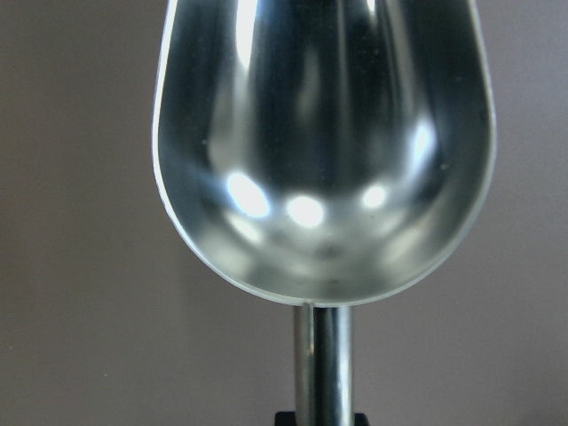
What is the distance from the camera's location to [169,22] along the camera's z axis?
0.135 m

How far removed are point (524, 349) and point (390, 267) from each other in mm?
193

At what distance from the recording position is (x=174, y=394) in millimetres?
253

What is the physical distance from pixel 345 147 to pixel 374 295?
0.049 metres

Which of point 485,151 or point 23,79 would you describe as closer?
point 485,151

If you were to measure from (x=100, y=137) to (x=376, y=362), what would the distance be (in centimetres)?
21.1

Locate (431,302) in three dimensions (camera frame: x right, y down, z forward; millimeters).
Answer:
(91, 56, 254)

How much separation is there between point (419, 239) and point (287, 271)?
46 millimetres

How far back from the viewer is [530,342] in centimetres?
26.4

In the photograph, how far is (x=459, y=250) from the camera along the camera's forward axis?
25.0 centimetres

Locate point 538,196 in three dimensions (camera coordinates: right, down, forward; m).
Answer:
(0.153, -0.009, 0.247)

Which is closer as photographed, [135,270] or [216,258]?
[216,258]

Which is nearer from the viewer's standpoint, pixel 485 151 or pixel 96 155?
pixel 485 151

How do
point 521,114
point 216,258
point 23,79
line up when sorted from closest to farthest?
point 216,258 < point 23,79 < point 521,114

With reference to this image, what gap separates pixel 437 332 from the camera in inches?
10.16

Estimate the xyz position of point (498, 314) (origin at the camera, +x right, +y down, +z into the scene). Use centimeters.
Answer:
(13.5, 6.5, 25.9)

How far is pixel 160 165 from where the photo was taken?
128 mm

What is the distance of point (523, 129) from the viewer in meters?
0.239

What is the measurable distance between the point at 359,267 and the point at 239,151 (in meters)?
0.055

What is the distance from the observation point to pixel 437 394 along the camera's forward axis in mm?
266

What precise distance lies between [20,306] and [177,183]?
0.173 meters

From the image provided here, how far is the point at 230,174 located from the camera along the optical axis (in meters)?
0.136

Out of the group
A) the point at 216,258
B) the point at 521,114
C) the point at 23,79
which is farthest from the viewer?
the point at 521,114
